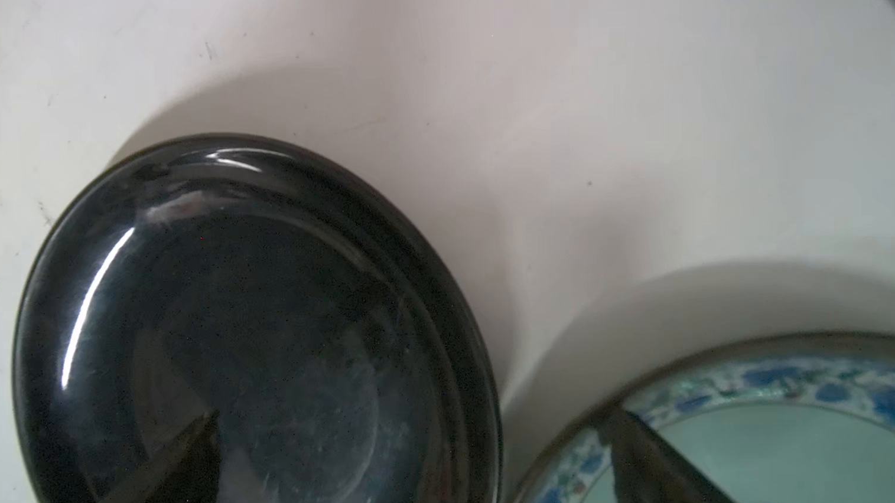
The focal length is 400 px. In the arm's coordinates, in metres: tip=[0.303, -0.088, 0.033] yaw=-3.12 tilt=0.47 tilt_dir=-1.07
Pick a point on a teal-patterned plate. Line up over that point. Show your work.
Teal-patterned plate: pixel (834, 447)
Where the gripper would land: (428, 404)
Offset right in the image: about 0.096 m
Offset up in the image: about -0.002 m
Image right, in the arm's axes = (cos(yaw), sin(yaw)) = (cos(-3.12), sin(-3.12)) = (-1.000, -0.022)
Image up, in the arm's axes = (-sin(yaw), cos(yaw)) = (0.022, -1.000)
Move = offset right * image right + offset up * image up = 0.096 * (-1.000, -0.022) + (-0.002) * (0.022, -1.000) = (-0.096, 0.000) m
Target = tip + move = (0.303, -0.088) + (-0.096, 0.000) = (0.207, -0.088) m
Length of the move = sqrt((-0.096)^2 + 0.000^2) = 0.096 m
Lined up before the move (within 0.02 m)? 0.096 >= 0.02, so no
